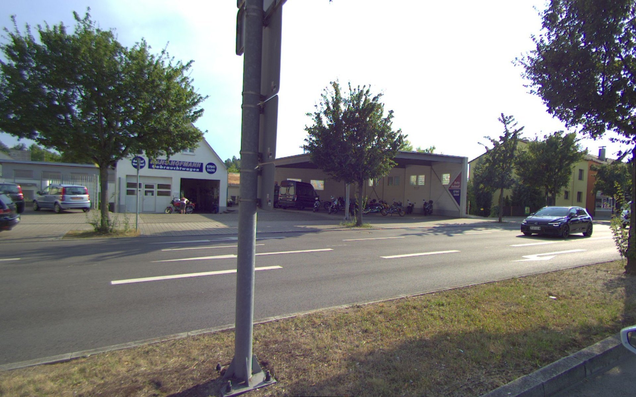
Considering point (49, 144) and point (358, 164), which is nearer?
point (49, 144)

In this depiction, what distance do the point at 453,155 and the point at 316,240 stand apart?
828 inches

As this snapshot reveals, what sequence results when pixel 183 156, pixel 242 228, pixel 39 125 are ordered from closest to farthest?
pixel 242 228
pixel 39 125
pixel 183 156

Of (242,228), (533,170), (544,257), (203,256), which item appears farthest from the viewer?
(533,170)

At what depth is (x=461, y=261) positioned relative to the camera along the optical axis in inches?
320

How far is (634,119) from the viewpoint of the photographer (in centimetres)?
620

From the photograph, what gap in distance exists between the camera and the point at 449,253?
9.33m

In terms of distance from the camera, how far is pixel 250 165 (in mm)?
2469

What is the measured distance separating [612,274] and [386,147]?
1346 cm

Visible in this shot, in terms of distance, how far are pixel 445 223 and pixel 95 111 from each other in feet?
61.9

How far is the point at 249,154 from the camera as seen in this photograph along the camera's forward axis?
2.39 metres

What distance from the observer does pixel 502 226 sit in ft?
65.5

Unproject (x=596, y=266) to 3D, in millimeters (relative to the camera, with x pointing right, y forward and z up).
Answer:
(5974, 7064, -1358)

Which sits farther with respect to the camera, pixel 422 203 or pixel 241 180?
pixel 422 203

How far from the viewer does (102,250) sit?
8.85m

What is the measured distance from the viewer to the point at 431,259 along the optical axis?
822 centimetres

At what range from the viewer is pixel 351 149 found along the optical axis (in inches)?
799

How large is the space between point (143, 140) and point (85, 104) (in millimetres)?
2260

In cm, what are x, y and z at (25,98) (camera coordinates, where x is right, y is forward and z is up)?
(-989, 1095, 331)

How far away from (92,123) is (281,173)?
28726 mm

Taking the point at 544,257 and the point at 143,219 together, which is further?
the point at 143,219

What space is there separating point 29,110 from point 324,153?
11.9 metres

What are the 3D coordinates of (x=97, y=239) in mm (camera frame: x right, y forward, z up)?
(-7436, 10891, -1244)
